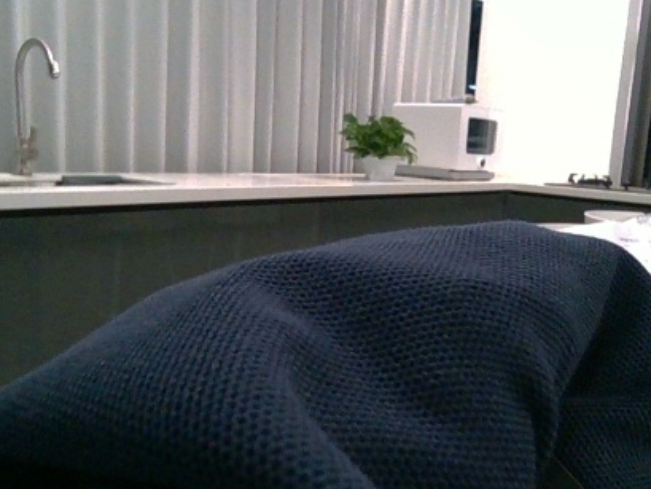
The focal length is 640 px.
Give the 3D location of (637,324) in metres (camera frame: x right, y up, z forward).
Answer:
(0.049, -0.013, 0.098)

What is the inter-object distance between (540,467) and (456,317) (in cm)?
2.1

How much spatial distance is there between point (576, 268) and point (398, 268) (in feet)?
0.105

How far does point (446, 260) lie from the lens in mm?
84

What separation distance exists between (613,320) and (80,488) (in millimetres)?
79

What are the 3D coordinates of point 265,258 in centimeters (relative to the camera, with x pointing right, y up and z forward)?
(-0.8, -0.2, 8.2)

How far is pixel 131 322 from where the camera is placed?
7.7 cm

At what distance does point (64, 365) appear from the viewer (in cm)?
7.3

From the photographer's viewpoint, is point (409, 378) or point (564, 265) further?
point (564, 265)

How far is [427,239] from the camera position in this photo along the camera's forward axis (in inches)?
3.64

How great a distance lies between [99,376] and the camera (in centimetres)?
6.9

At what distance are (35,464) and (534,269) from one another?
66mm

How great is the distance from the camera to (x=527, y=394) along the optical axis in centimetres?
7.5

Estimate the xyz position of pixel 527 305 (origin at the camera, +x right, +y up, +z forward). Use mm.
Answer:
(26, -8, 80)

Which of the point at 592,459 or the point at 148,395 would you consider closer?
the point at 148,395

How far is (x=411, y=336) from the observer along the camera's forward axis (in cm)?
7.4

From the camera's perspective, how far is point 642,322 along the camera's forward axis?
0.098m

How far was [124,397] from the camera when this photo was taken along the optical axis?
6.6cm
